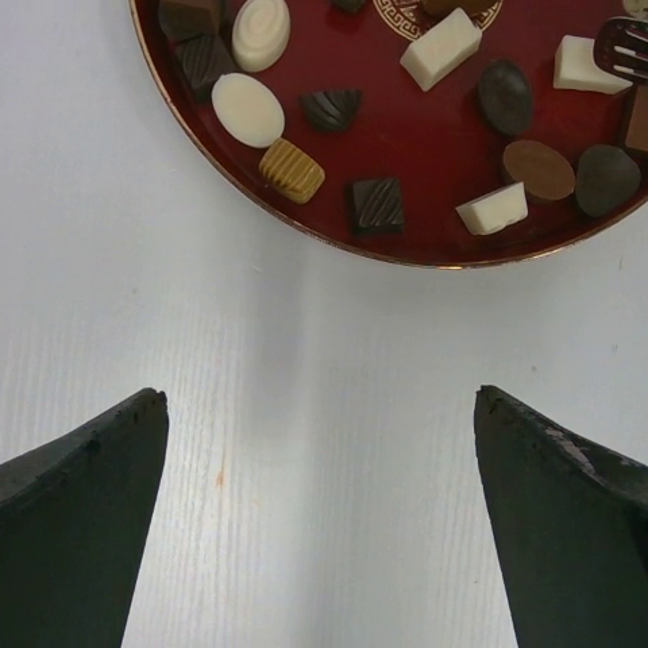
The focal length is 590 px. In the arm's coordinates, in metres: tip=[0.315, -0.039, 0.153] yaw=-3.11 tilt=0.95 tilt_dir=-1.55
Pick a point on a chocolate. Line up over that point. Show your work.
Chocolate: at (249, 110)
Spot straight below the gripper: (317, 383)
Gap right in the image ≈ -0.031 m
Gap up in the image ≈ 0.129 m
Image right, in the arm's axes = (cos(yaw), sin(yaw)) = (cos(-3.11), sin(-3.11)) = (-1.000, -0.032)
Image up, in the arm's axes = (-sin(yaw), cos(yaw)) = (0.032, -1.000)
Move = gap right · image right + gap up · image up = -0.031 · (-1.000, -0.032) + 0.129 · (0.032, -1.000) = (0.035, -0.128) m
Target = tip + move = (0.315, -0.039) + (0.035, -0.128) = (0.350, -0.167) m
Length of the move = √(0.035² + (-0.128)²) = 0.133 m
Lined up to begin with (within 0.02 m)? 0.133 ≥ 0.02, so no
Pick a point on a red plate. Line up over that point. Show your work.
Red plate: at (421, 258)
Spot straight below the gripper: (317, 383)
Gap right in the image ≈ 0.050 m
Gap up in the image ≈ 0.058 m
Image right, in the arm's axes = (cos(yaw), sin(yaw)) = (cos(-3.11), sin(-3.11)) = (-1.000, -0.032)
Image up, in the arm's axes = (-sin(yaw), cos(yaw)) = (0.032, -1.000)
Move = gap right · image right + gap up · image up = 0.050 · (-1.000, -0.032) + 0.058 · (0.032, -1.000) = (-0.048, -0.060) m
Target = tip + move = (0.315, -0.039) + (-0.048, -0.060) = (0.267, -0.099) m
Length of the move = √((-0.048)² + (-0.060)²) = 0.077 m
Lined up to begin with (within 0.02 m)? 0.077 ≥ 0.02, so no
